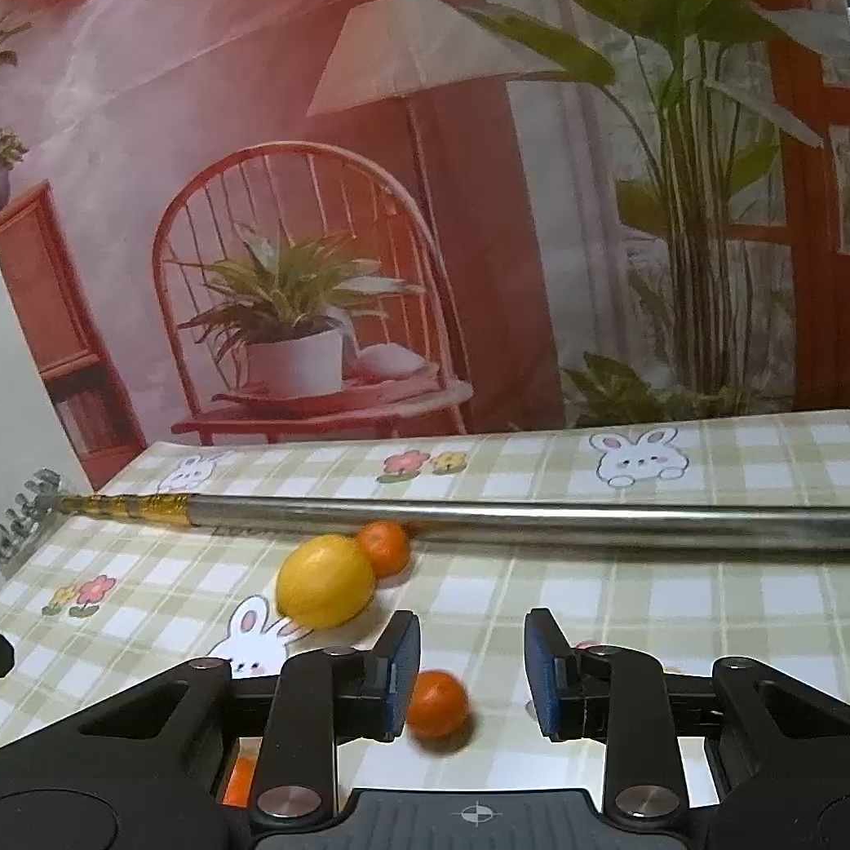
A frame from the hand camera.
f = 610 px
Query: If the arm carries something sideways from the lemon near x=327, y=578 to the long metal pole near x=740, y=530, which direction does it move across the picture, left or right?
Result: right
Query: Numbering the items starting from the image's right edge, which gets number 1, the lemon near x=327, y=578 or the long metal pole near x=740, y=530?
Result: the long metal pole
